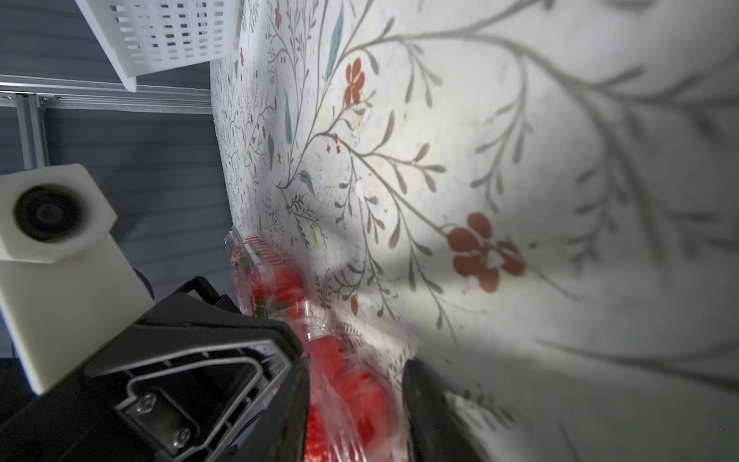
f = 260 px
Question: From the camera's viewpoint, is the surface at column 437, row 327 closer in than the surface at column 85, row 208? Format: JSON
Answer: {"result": true}

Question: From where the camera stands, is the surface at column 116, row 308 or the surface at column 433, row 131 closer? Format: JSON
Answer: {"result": "surface at column 433, row 131"}

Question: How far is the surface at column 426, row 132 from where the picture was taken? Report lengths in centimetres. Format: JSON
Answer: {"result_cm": 7.3}

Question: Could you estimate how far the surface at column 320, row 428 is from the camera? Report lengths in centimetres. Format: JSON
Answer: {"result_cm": 9.8}

